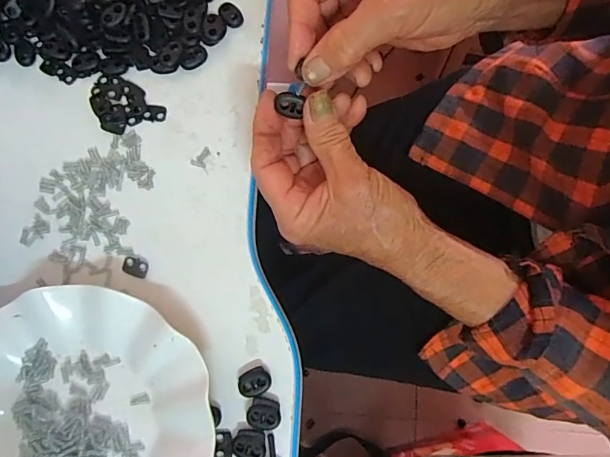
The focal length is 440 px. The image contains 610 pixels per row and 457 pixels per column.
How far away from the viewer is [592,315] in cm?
29.6

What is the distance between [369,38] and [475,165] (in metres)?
0.214

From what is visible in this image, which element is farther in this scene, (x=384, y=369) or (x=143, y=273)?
(x=384, y=369)

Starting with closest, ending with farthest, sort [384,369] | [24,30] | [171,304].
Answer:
1. [171,304]
2. [24,30]
3. [384,369]

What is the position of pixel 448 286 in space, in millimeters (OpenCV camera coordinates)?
(91, 37, 282)

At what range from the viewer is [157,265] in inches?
12.19

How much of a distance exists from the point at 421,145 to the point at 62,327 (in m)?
0.333

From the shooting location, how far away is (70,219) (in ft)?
1.040

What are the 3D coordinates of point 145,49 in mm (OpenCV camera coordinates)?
(-120, -134, 333)

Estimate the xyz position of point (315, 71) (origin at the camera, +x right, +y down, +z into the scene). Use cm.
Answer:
(0.6, -9.0, 25.4)

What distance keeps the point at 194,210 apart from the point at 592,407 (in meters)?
0.297

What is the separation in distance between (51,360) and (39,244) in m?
0.082

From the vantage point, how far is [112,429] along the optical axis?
286 mm

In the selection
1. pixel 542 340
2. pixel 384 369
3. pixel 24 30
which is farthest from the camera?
pixel 384 369

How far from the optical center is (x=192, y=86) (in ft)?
1.096

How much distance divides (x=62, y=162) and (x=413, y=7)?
26.3 cm

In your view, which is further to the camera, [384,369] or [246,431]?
[384,369]

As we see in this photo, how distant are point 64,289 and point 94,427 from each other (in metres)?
0.091

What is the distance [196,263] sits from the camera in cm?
31.0

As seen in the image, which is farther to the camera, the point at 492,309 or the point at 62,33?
the point at 62,33

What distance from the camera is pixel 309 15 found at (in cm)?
25.0

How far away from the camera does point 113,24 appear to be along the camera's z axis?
325 mm

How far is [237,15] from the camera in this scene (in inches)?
13.41
